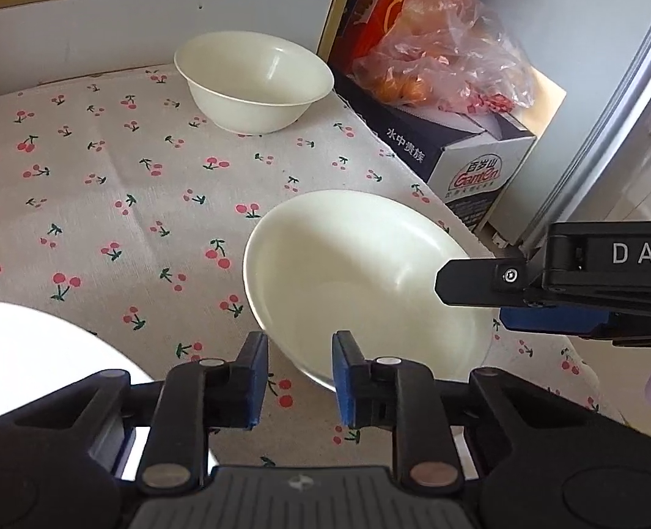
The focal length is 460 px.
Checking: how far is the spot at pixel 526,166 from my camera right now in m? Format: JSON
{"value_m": 0.722}
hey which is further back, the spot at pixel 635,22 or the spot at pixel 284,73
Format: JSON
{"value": "spot at pixel 635,22"}
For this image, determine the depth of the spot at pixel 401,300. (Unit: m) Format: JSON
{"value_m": 0.224}
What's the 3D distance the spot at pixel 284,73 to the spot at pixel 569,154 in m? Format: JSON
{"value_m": 0.538}
